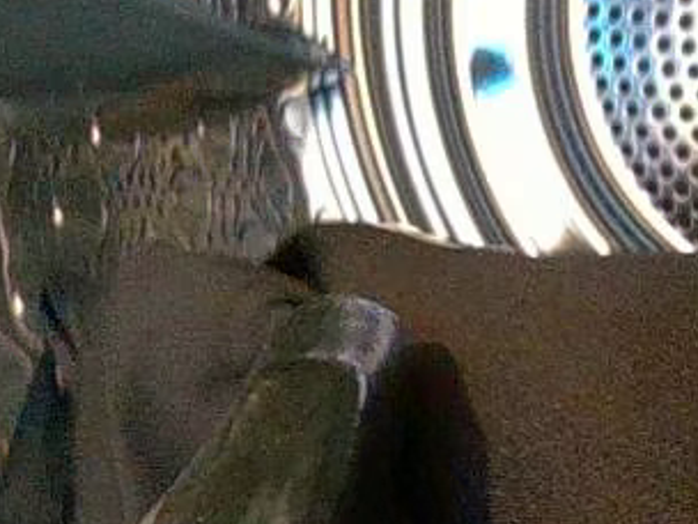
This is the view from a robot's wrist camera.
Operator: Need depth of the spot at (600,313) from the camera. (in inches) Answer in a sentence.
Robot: Measured from the camera, the spot at (600,313) is 4.1 inches away.
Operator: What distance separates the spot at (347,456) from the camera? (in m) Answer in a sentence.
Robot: Relative to the camera, the spot at (347,456) sits at a depth of 0.063 meters.
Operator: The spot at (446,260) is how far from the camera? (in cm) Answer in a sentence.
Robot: The spot at (446,260) appears at a camera distance of 12.6 centimeters.
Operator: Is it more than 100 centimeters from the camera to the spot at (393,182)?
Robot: No.
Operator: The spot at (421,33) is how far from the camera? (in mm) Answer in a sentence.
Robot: Seen from the camera, the spot at (421,33) lies at a depth of 521 millimeters.
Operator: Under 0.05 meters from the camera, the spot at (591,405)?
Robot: No.
